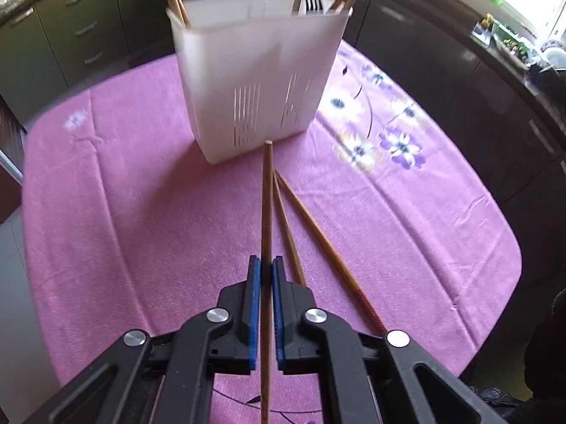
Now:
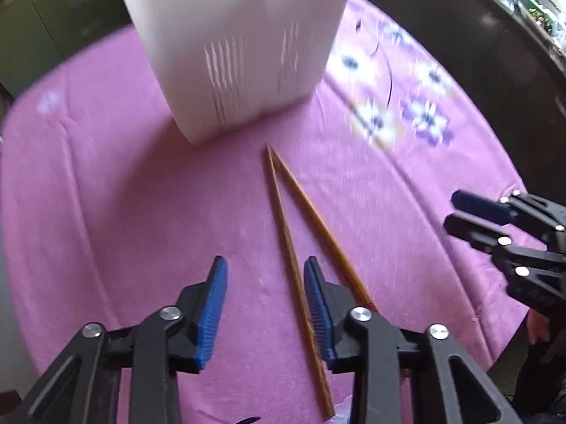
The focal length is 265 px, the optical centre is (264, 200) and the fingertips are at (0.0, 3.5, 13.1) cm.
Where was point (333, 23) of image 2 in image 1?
[325, 74]
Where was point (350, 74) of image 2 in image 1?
[337, 112]
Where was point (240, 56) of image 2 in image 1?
[256, 98]
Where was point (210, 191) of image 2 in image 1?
[226, 202]
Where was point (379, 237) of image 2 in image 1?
[363, 240]
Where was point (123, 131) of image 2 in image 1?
[148, 150]
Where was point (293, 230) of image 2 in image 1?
[294, 233]
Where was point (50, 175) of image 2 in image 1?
[77, 183]
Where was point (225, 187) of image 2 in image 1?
[238, 199]
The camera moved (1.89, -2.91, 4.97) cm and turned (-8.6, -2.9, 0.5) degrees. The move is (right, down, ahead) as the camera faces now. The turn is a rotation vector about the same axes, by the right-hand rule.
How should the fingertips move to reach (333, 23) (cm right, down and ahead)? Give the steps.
Match in image 1: (325, 74)
Lens distortion: too large to triangulate
Depth ~ 15.1 cm
Right of the camera ~ 4.9 cm
Down from the camera ~ -12.4 cm
Offset = (right, down, depth) - fingertips = (4.9, -12.4, 15.1) - (0.0, 3.5, 13.1) = (4.9, -15.9, 2.0) cm
Between the fingers? no
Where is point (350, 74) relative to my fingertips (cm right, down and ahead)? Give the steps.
Match in image 1: (337, 112)
Lens distortion: too large to triangulate
Depth ~ 25.5 cm
Right of the camera ~ 9.5 cm
Down from the camera ~ -13.7 cm
Offset = (right, down, depth) - fingertips = (9.5, -13.7, 25.5) - (0.0, 3.5, 13.1) = (9.5, -17.2, 12.4) cm
Between the fingers? no
